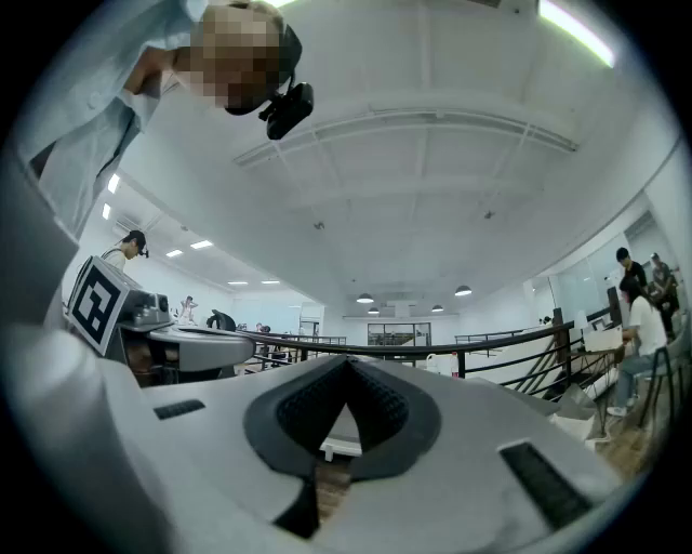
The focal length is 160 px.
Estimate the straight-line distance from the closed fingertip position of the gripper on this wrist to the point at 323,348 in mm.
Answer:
1465

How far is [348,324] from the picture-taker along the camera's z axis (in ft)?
23.023

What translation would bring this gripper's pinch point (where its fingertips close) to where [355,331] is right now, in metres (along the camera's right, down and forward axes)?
(0.405, 2.537, 6.748)

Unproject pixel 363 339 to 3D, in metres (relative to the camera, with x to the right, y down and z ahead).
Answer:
(0.762, 2.872, 6.669)

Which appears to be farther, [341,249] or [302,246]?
[341,249]

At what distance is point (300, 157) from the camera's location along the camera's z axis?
7.184 feet

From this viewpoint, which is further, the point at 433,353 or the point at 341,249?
the point at 341,249

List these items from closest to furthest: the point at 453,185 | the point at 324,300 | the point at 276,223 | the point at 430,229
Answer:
the point at 453,185
the point at 276,223
the point at 430,229
the point at 324,300

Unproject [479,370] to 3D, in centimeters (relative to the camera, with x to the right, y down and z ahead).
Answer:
(113.9, 84.0, 103.2)

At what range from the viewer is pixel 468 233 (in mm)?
3610

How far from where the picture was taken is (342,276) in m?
6.280

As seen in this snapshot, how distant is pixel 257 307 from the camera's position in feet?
20.579

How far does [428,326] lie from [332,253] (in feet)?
17.834

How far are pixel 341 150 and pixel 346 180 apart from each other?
0.573 metres

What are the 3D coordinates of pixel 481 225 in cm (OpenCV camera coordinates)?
(335.9, -115.8, 327.0)

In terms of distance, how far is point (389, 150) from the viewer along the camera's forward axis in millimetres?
2077

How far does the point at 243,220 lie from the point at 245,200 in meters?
0.341

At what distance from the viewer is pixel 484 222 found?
3.152 m

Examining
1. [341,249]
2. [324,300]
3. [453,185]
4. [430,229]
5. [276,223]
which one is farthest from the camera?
[324,300]

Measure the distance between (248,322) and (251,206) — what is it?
5.298 m

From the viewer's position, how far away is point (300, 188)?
2.663 meters

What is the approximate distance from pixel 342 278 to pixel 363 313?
2.038m

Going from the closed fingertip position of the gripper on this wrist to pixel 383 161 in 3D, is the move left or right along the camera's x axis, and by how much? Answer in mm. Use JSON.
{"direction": "right", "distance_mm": 598}

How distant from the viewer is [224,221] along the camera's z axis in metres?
2.163

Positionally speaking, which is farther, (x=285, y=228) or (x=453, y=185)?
(x=285, y=228)

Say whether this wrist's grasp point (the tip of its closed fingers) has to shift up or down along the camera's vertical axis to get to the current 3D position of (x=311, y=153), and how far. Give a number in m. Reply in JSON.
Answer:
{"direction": "up", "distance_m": 1.866}

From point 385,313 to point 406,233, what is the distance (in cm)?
411.1
